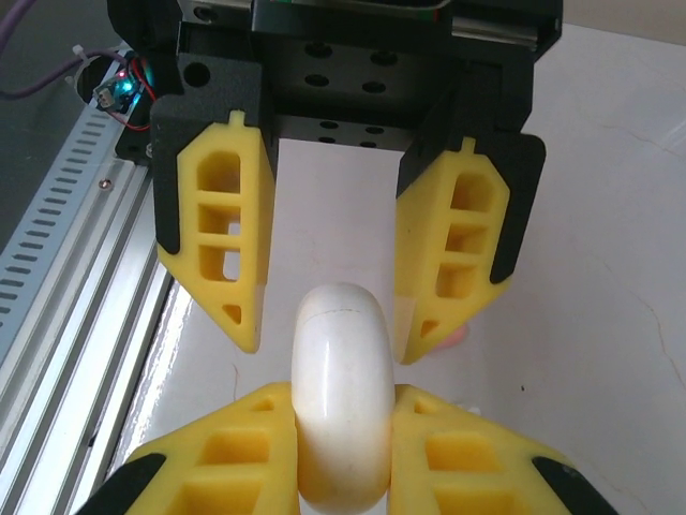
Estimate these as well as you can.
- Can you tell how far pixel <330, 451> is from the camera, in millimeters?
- 71 mm.
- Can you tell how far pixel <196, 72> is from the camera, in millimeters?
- 102 mm.
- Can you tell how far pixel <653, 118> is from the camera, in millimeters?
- 484 mm.
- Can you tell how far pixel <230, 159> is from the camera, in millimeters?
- 104 mm.
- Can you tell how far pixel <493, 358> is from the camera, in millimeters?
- 332 mm.
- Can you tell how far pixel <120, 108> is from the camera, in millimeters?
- 400 mm.
